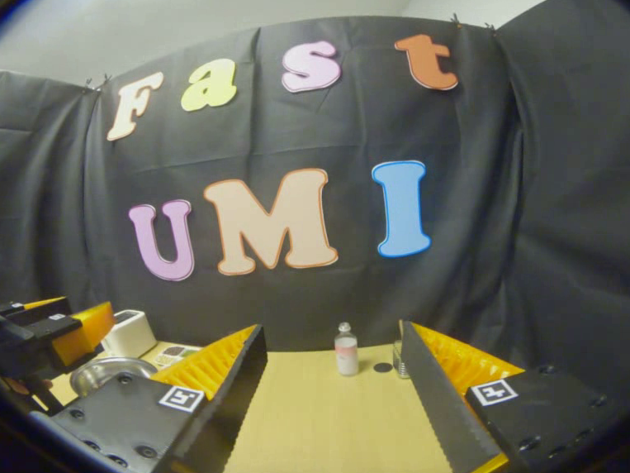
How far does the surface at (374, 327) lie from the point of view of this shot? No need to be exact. Roughly 32 inches from the viewpoint.
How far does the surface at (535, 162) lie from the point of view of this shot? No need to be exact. Roughly 19 inches from the viewpoint.
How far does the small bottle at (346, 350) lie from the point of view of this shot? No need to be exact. Roughly 24 inches from the viewpoint.
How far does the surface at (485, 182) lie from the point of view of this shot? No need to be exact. Roughly 25 inches from the viewpoint.
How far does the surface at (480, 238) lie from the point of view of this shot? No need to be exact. Roughly 28 inches from the viewpoint.
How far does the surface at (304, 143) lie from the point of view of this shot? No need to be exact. Roughly 29 inches from the viewpoint.
